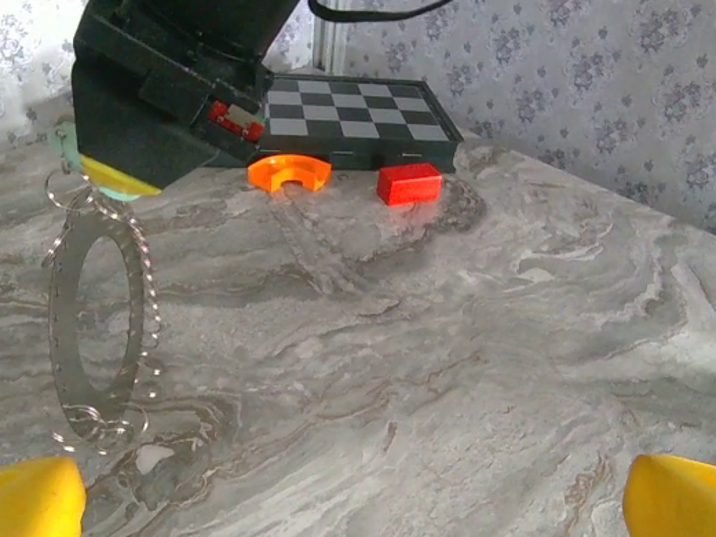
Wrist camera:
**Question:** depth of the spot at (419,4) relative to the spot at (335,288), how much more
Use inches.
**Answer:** around 13.7 inches

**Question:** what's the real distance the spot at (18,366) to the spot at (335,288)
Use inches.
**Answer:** around 9.4 inches

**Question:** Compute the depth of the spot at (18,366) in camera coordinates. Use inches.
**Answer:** around 13.9 inches

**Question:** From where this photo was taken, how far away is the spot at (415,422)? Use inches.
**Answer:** around 14.2 inches

